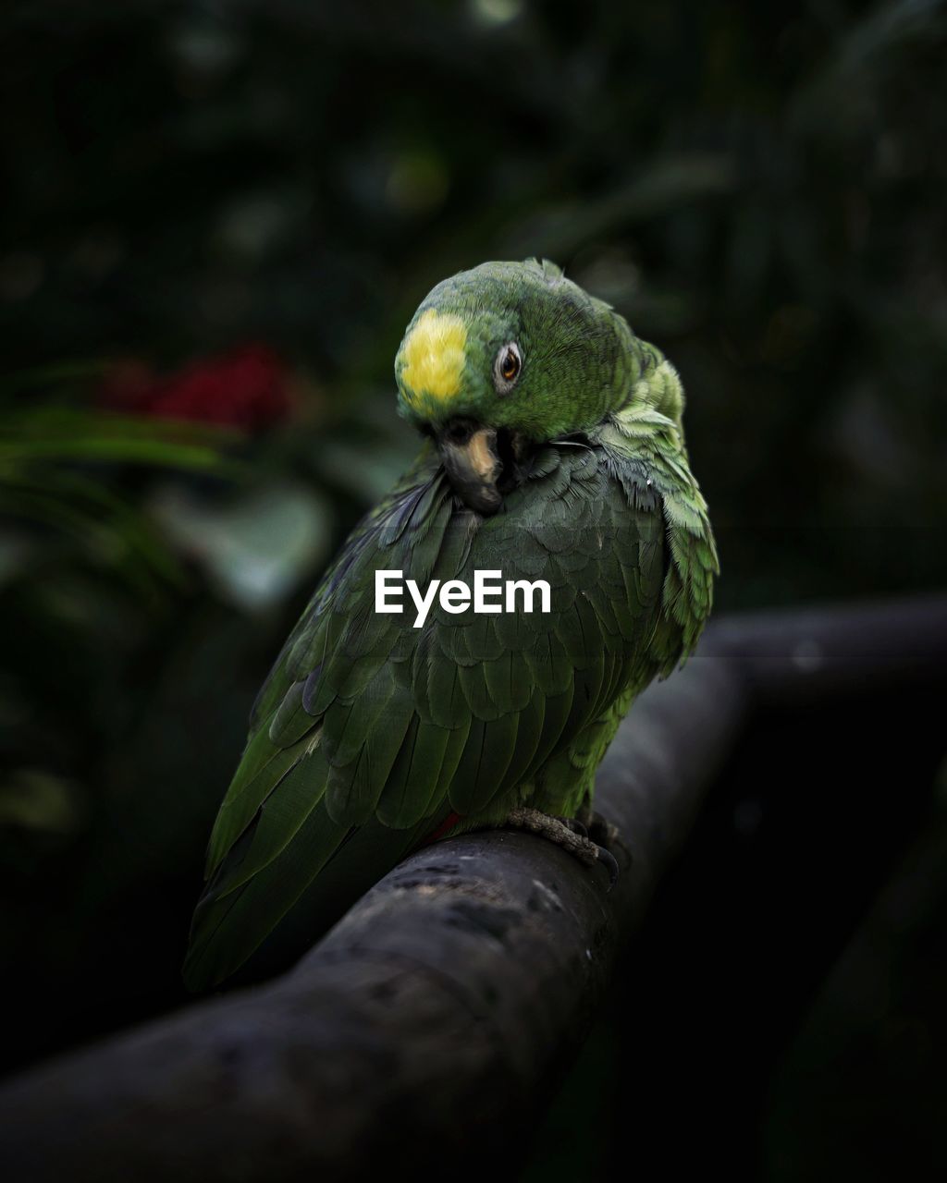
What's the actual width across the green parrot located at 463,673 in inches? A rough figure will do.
5in, roughly.

